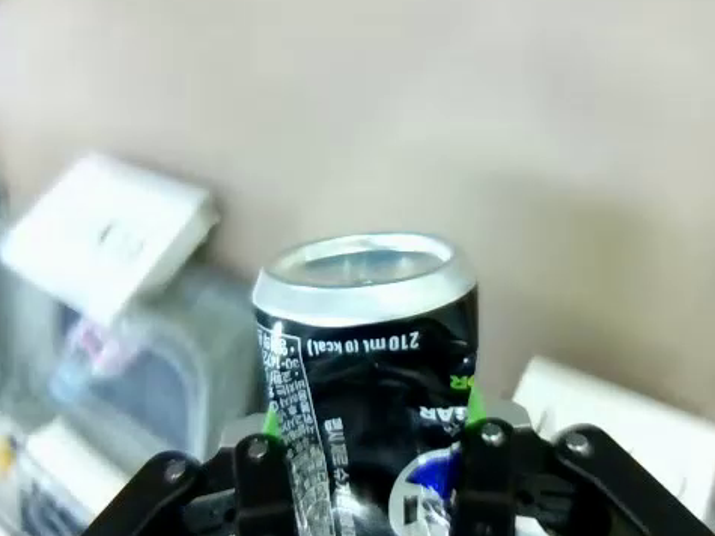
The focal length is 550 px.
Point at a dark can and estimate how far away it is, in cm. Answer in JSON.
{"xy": [365, 316], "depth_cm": 10.6}
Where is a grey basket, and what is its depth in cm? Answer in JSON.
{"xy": [191, 378], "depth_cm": 29.9}
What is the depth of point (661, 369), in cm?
28.9
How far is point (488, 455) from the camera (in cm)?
10.0
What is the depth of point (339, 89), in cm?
32.9
